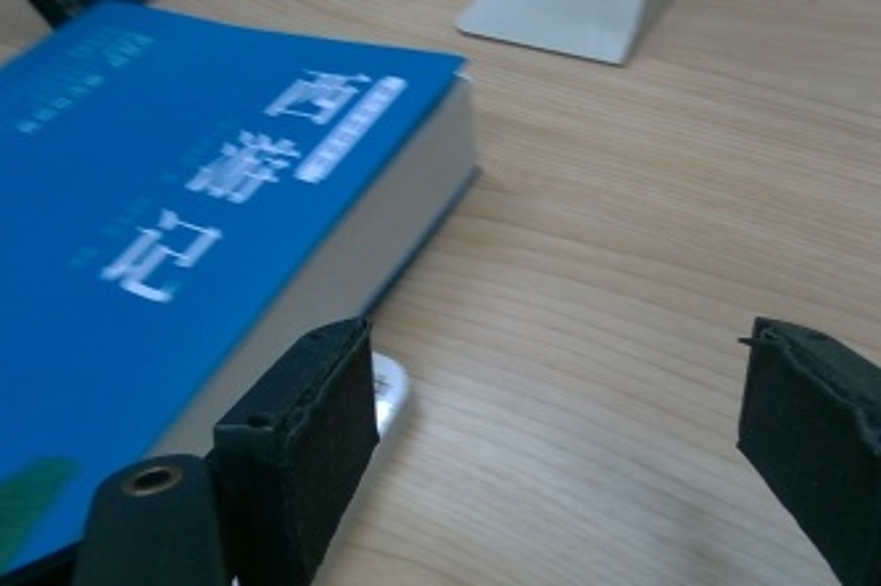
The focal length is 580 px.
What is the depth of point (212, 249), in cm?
13.7
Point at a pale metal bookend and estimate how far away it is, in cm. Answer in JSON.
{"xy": [592, 30], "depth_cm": 24.3}
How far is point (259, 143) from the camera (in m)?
0.16
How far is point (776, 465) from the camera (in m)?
0.08
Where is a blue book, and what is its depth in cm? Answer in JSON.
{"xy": [214, 170], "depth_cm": 15.5}
